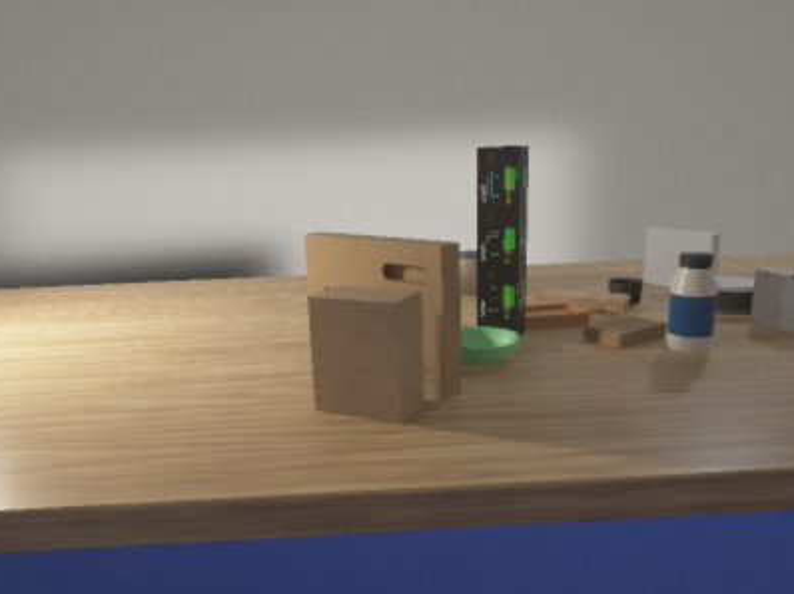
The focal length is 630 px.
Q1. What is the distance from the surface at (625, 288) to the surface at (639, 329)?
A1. Approximately 18.8 cm.

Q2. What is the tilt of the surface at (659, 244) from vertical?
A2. Approximately 0°.

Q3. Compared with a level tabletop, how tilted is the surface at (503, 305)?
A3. Approximately 90°.

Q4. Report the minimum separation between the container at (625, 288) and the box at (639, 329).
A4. Approximately 12.4 cm.

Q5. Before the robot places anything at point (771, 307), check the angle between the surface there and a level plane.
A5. Approximately 89°.

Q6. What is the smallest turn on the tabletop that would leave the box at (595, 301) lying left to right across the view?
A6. Approximately 30°.

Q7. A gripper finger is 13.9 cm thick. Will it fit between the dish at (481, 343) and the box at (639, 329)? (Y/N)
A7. N.

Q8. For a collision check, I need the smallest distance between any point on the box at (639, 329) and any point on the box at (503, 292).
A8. Approximately 6.6 cm.

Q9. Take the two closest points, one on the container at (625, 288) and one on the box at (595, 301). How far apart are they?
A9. Approximately 1.4 cm.

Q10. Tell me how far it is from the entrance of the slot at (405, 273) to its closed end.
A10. Approximately 1.0 cm.

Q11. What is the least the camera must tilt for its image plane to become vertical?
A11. Approximately 12°.

